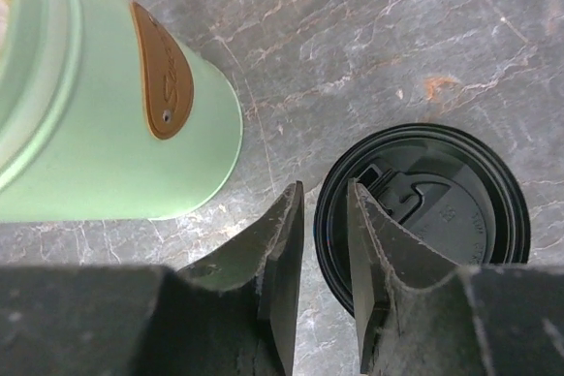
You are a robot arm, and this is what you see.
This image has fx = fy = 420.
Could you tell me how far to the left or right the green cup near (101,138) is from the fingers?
Left by 74 millimetres.
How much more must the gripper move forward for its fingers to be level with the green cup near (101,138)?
8 millimetres.
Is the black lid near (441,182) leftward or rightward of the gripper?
Right.
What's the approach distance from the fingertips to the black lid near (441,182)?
22 millimetres.
